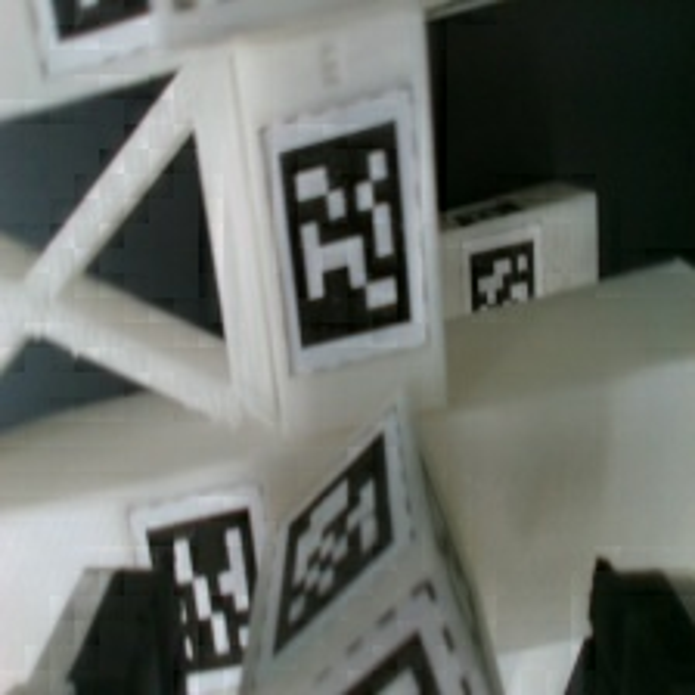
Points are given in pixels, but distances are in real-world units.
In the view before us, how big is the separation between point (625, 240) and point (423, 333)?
5.28 inches

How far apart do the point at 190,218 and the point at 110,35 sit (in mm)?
107

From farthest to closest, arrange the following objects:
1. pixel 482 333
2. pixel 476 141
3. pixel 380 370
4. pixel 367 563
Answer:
pixel 476 141 > pixel 482 333 > pixel 380 370 > pixel 367 563

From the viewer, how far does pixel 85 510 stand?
94 mm

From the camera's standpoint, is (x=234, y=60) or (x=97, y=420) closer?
(x=234, y=60)

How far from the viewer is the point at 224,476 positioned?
9.2cm

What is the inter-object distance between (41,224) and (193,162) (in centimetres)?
5.8

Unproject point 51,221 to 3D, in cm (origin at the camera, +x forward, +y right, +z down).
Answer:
(18.2, -11.1, -2.5)

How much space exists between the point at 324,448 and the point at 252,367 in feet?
0.057

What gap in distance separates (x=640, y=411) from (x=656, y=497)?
0.011 metres

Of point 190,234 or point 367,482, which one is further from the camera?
point 190,234

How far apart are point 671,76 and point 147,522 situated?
0.188 meters

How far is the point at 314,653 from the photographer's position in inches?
2.55

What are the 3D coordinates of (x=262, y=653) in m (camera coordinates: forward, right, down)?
(0.072, -0.013, 0.026)

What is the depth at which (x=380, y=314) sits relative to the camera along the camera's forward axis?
0.087 meters

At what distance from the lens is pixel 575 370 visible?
91 millimetres

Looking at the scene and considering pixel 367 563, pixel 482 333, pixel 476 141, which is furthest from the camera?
pixel 476 141

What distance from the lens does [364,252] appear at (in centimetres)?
8.5

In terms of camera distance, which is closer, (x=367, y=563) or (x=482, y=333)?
(x=367, y=563)

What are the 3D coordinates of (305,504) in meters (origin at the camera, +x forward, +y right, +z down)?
(0.089, -0.009, 0.017)

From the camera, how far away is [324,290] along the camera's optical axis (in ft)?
0.282

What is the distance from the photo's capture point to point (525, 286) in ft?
0.521

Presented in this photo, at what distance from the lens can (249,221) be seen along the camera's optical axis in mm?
90
